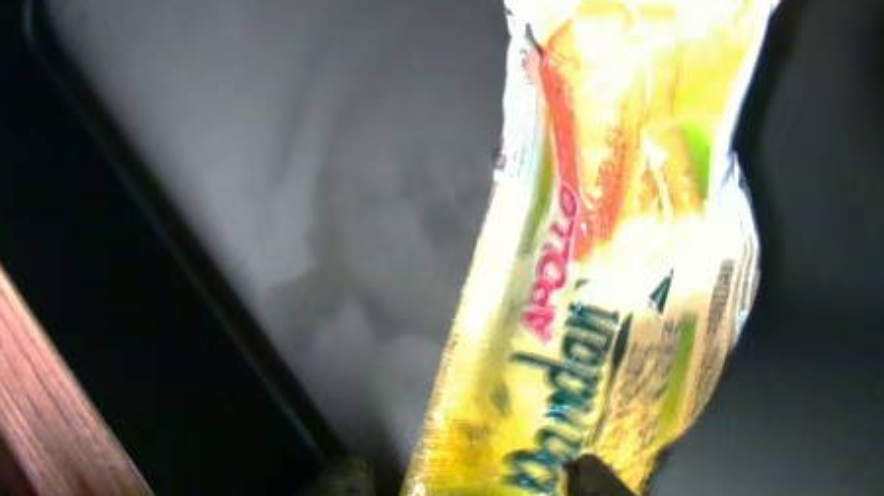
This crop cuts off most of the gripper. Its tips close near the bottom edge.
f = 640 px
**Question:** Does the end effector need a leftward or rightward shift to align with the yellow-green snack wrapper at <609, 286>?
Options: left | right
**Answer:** right

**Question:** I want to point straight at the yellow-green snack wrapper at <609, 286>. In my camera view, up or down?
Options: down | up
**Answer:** up

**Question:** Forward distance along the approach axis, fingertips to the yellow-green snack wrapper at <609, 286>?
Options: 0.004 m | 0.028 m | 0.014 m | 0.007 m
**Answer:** 0.028 m

